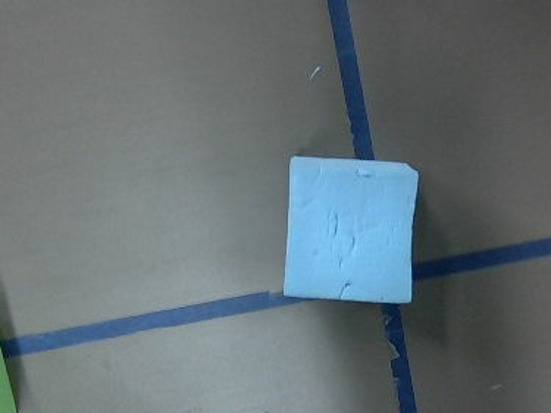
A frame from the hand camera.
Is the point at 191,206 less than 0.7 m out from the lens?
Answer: yes
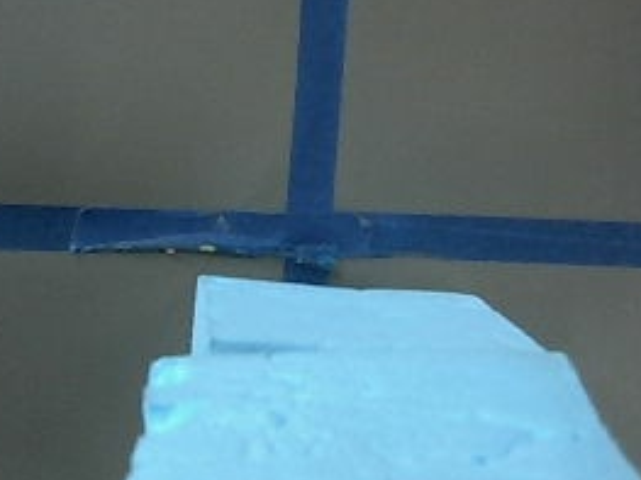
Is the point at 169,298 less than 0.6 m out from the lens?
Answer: yes
